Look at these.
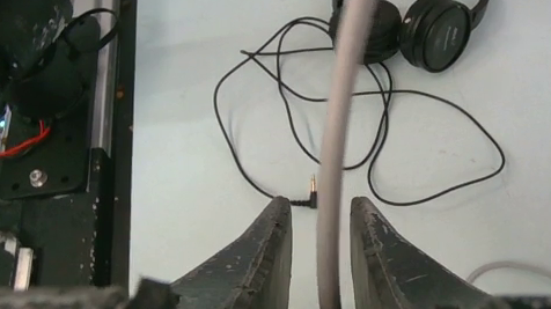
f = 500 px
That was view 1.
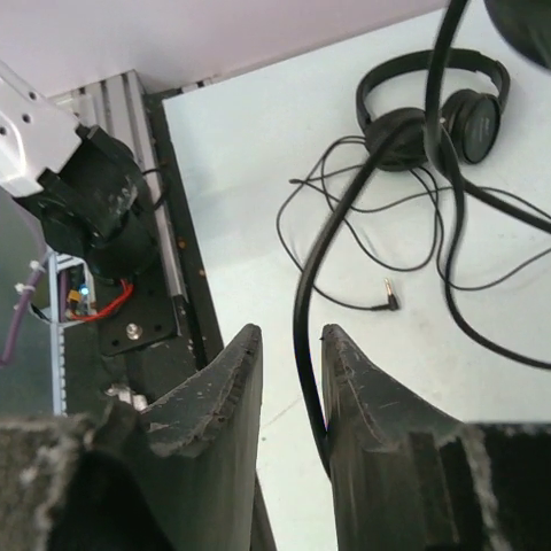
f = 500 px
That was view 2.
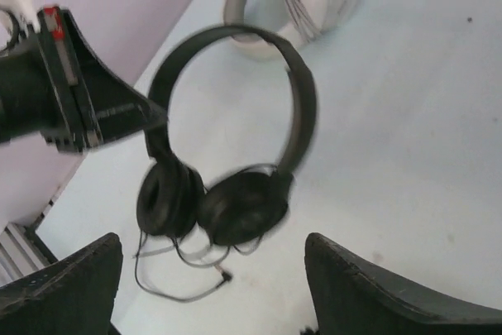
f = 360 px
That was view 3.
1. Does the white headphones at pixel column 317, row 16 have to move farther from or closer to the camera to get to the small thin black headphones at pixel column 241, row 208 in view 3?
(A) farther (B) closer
B
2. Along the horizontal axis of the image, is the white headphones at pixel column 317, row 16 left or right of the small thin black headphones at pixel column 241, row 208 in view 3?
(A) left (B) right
B
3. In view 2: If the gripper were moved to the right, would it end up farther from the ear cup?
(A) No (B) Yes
A
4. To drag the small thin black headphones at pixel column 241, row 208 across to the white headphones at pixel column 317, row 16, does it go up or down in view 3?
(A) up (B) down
A
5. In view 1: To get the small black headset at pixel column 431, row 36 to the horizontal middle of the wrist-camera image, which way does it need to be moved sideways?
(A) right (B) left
B
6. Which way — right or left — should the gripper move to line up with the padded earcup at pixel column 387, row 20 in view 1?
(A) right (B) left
A
